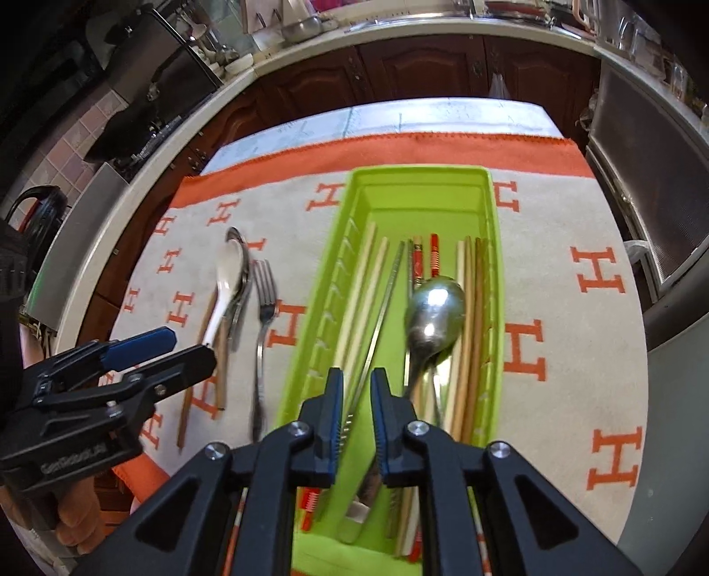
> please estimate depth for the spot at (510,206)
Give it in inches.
Roughly 8.0 inches.
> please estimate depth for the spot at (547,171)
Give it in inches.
Roughly 8.1 inches.
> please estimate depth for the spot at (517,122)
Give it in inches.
Roughly 10.2 inches.
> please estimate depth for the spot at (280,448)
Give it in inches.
Roughly 2.7 inches.
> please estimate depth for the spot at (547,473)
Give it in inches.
Roughly 4.5 inches.
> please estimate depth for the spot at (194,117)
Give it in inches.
Roughly 17.6 inches.
